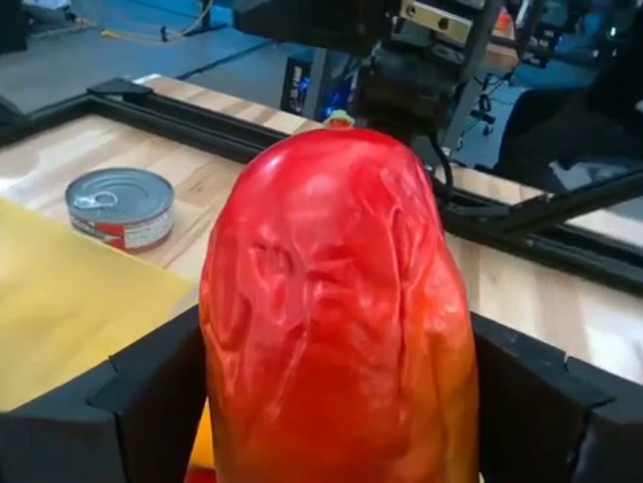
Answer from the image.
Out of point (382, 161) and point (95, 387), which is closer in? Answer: point (95, 387)
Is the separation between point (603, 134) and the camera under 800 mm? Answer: nope
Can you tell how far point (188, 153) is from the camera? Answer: about 492 mm
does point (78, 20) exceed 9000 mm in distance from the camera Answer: nope
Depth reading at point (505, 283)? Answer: about 410 mm
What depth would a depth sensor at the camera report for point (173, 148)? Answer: about 494 mm
